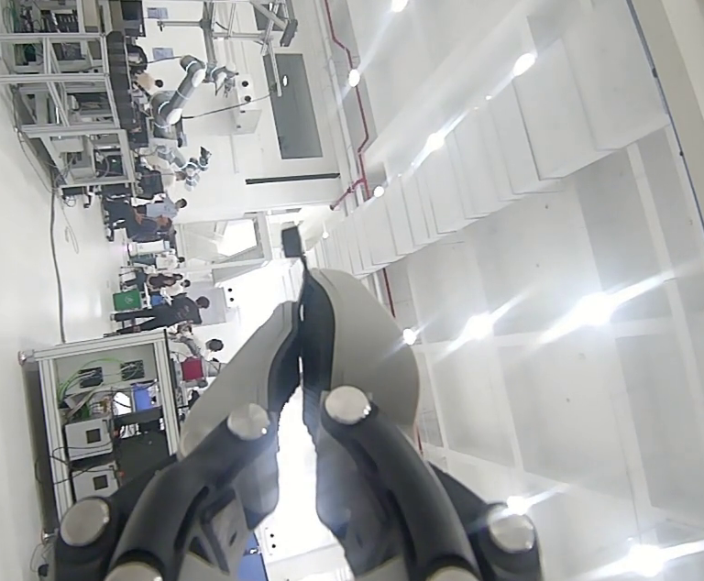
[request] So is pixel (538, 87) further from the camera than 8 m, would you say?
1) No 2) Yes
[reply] 1) No
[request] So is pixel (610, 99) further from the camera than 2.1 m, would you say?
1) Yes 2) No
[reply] 1) Yes
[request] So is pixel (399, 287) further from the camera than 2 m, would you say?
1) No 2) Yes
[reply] 2) Yes
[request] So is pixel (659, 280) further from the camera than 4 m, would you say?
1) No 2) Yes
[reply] 1) No
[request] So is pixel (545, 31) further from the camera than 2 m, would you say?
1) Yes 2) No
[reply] 1) Yes
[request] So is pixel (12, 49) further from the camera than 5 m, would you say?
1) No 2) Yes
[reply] 1) No
